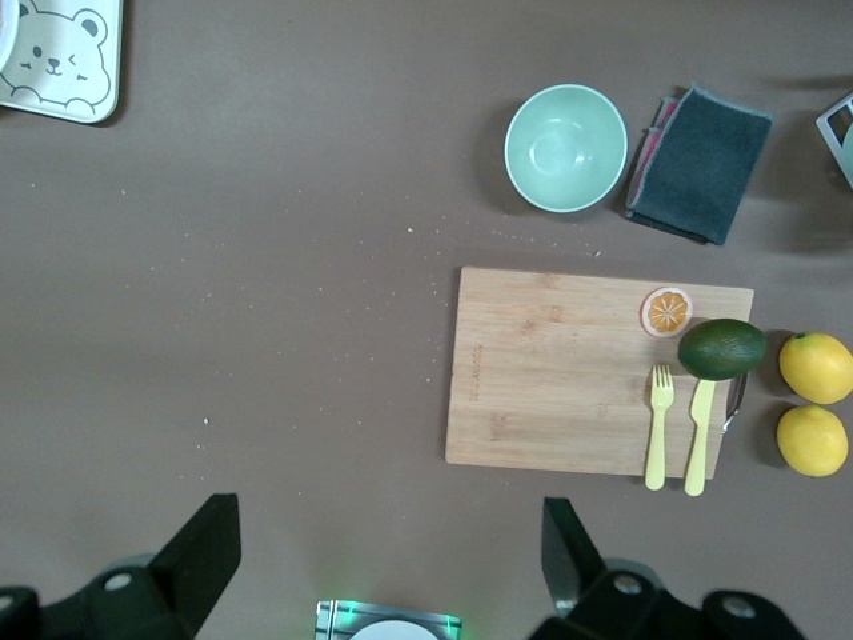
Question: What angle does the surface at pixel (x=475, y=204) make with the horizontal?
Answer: 0°

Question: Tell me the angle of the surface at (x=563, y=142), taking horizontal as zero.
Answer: 13°

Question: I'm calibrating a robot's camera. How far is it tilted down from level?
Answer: 77°

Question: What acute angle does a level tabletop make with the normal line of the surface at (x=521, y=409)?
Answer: 89°

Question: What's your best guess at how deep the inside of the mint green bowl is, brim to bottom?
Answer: 4 cm

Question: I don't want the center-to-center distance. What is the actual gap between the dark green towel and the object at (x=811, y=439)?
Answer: 21 cm

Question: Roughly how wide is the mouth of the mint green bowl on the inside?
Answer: 11 cm

